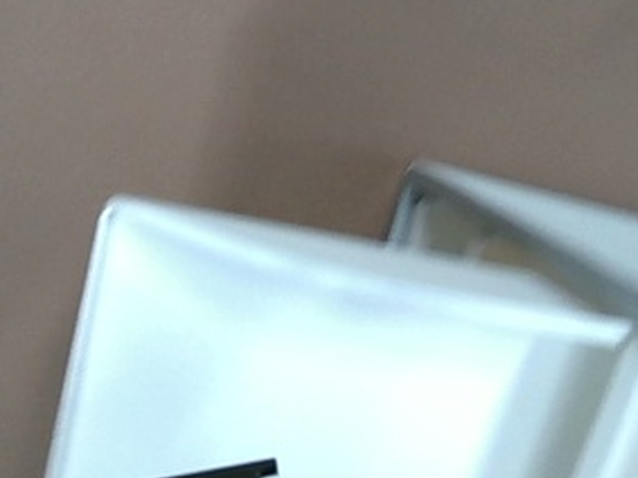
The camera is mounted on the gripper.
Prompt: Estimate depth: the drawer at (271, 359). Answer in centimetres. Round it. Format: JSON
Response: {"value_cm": 31}

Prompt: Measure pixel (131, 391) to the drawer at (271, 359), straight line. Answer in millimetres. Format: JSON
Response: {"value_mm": 51}

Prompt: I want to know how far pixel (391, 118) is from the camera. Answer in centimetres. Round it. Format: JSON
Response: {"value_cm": 45}

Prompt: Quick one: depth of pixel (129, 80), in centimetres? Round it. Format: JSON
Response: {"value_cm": 41}

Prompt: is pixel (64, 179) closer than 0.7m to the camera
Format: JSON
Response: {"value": true}

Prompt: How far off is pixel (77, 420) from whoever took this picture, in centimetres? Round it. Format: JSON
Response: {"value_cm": 30}

